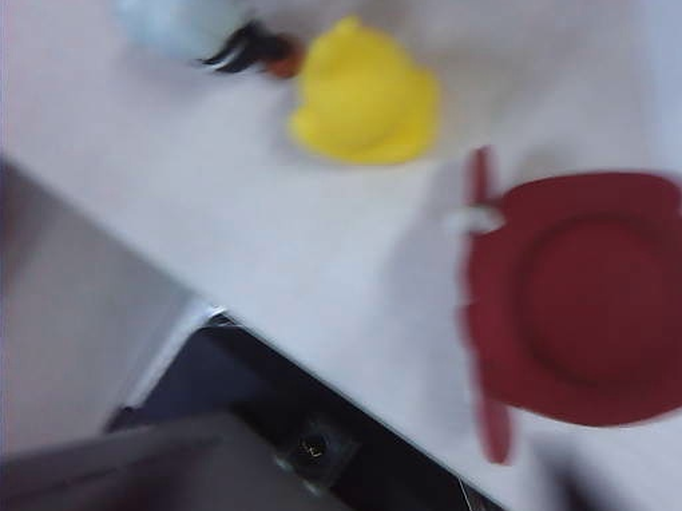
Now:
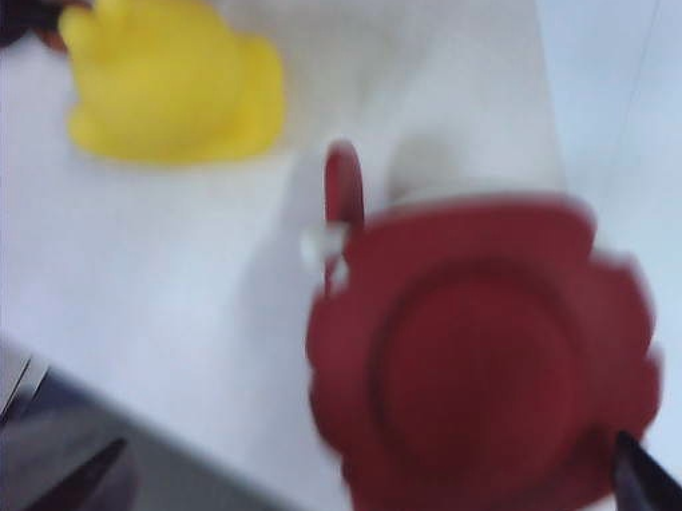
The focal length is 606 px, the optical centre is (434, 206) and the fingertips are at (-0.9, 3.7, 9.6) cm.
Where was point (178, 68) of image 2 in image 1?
[378, 82]
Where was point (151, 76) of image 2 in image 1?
[360, 87]
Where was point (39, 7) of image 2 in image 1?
[273, 39]
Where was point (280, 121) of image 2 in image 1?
[430, 135]
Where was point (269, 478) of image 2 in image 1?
[399, 417]
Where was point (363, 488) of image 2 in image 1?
[496, 384]
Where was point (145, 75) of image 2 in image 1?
[356, 86]
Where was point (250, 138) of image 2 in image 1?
[408, 145]
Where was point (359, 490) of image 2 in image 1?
[491, 387]
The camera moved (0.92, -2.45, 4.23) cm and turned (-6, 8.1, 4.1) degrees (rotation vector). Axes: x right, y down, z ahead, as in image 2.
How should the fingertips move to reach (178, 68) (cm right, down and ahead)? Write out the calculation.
In image 1: (378, 82)
Lens distortion: small
With the camera's turn undone = (378, 82) rotated by (6, -8.1, -4.1) degrees = (275, 18)
Shift in x = 275 - 178 = 97 px
Pixels from centre = 275 - 434 = -159 px
Depth = (focal length * move right - pixels from centre * move ahead) / shift = (606 * 0.92 - (-159) * 4.23) / 97 = (557.52 - (-672.57)) / 97 = 1230.09 / 97 = 12.7 cm
Right of the camera = (x - centre x) * depth / focal length = (178 - 434) * 12.7 / 606 = -5.4 cm
Down from the camera = (y - centre y) * depth / focal length = (68 - 206) * 12.7 / 606 = -2.9 cm
Offset = (right, down, depth) - fingertips = (-5.4, -2.9, 12.7) - (-0.9, 3.7, 9.6) = (-4.5, -6.6, 3.1) cm
Between the fingers? no
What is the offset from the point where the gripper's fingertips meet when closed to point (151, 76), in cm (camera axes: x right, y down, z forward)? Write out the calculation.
In image 1: (360, 87)
Lens distortion: small
With the camera's turn undone = (360, 87) rotated by (6, -8.1, -4.1) degrees = (256, 24)
Shift in x = 256 - 151 = 105 px
Pixels from centre = 256 - 434 = -178 px
Depth = (focal length * move right - pixels from centre * move ahead) / shift = (606 * 0.92 - (-178) * 4.23) / 105 = (557.52 - (-752.94)) / 105 = 1310.46 / 105 = 12.5 cm
Right of the camera = (x - centre x) * depth / focal length = (151 - 434) * 12.5 / 606 = -5.8 cm
Down from the camera = (y - centre y) * depth / focal length = (76 - 206) * 12.5 / 606 = -2.7 cm
Offset = (right, down, depth) - fingertips = (-5.8, -2.7, 12.5) - (-0.9, 3.7, 9.6) = (-4.9, -6.4, 2.9) cm
Between the fingers? no
